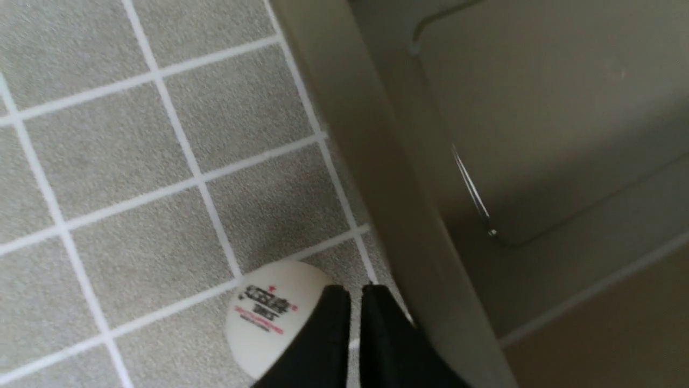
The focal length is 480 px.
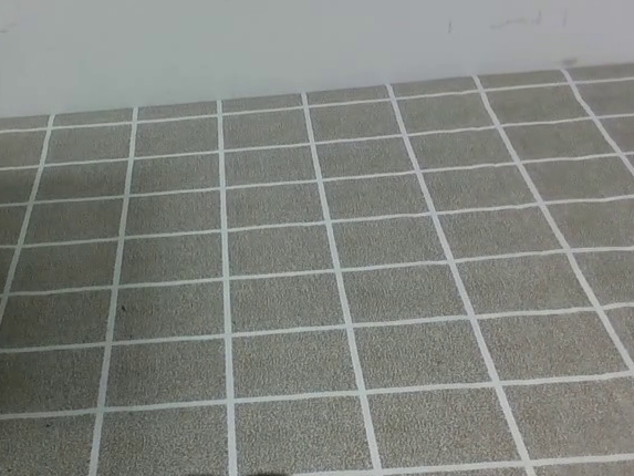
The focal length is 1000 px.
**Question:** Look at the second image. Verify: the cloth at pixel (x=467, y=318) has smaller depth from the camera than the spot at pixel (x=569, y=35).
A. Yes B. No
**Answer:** A

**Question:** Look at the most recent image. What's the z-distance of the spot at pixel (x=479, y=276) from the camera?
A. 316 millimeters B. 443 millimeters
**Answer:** B

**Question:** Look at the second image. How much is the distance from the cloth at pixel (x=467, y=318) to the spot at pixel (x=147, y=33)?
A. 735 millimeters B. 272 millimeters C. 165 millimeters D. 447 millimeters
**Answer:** B

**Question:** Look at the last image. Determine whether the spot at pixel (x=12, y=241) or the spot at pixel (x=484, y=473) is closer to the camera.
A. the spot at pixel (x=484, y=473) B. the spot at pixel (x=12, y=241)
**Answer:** A

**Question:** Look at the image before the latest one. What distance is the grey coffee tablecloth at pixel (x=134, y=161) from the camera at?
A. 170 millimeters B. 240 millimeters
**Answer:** A

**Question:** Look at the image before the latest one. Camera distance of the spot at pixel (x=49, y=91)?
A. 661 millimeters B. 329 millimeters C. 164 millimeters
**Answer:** C

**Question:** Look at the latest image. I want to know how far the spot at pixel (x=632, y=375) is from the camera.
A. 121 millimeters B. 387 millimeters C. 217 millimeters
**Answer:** B

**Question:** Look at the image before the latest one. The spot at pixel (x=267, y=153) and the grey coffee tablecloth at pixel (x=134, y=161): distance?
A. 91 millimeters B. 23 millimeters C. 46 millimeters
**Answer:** C

